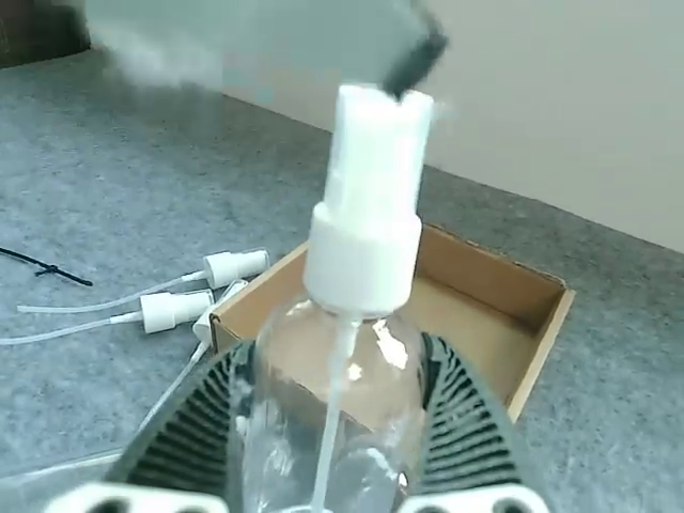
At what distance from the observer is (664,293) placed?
0.367 metres

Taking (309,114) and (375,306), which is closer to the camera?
(375,306)

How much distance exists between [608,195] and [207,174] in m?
0.355

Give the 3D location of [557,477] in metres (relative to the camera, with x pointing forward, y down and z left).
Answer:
(0.244, 0.111, -0.102)

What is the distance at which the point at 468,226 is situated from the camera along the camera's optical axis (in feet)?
1.355

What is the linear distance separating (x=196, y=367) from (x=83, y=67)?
512 millimetres

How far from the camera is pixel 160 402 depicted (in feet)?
0.837

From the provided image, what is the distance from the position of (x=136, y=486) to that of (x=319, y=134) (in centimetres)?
48.2

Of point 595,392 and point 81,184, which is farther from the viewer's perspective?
point 81,184

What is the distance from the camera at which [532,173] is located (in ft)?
1.456

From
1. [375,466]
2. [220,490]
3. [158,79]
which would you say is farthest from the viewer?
[158,79]

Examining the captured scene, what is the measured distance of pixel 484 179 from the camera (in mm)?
471

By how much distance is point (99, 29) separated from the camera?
25.39 inches

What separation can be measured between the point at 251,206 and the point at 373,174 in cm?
33.1

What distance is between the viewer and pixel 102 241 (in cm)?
35.2

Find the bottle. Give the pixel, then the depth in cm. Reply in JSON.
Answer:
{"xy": [353, 450], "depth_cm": 10.9}

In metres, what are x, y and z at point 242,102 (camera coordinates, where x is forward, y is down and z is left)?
(0.571, -0.184, 0.133)

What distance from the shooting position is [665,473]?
0.250 m
